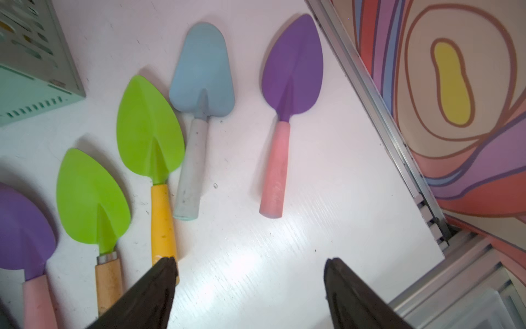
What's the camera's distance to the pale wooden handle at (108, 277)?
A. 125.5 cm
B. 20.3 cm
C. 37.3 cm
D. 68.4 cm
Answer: B
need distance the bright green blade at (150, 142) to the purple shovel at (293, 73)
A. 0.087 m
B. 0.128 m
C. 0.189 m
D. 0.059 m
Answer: C
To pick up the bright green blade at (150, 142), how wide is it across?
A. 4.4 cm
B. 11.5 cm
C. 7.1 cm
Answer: C
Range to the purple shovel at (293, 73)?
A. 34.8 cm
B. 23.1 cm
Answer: B
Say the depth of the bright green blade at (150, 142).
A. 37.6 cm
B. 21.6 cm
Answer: B
